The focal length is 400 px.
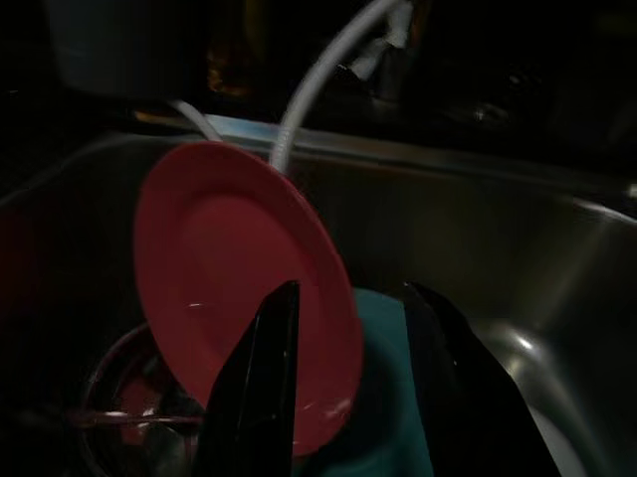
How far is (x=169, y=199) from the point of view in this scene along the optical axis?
0.938 ft

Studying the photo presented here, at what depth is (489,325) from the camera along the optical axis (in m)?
0.447

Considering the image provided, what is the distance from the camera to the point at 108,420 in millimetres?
285

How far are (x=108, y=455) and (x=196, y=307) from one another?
0.380ft

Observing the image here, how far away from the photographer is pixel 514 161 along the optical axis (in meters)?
0.416

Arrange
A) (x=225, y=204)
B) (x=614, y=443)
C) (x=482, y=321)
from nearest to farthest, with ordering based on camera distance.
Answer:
(x=225, y=204)
(x=614, y=443)
(x=482, y=321)

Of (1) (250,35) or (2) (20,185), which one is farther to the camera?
(1) (250,35)

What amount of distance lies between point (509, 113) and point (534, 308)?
8.32 inches

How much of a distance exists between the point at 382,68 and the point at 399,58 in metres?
0.020

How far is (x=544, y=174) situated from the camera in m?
0.407

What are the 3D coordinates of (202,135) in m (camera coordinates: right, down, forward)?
(-0.108, -0.088, 0.380)

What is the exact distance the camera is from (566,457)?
32.4 cm

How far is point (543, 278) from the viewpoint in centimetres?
40.5

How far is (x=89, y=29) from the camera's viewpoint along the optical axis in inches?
12.40

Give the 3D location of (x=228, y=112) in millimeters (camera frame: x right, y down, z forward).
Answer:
(-88, -115, 397)

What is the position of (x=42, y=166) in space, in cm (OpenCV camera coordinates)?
(-19.9, -4.5, 29.1)

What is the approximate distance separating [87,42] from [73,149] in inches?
3.39

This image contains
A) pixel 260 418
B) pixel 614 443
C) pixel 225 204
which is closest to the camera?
pixel 260 418

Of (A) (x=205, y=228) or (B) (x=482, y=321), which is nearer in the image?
(A) (x=205, y=228)

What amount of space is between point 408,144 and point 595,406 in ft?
0.976

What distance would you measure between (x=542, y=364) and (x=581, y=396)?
43mm

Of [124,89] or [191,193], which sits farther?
[124,89]

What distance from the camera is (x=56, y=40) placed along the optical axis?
33.2cm
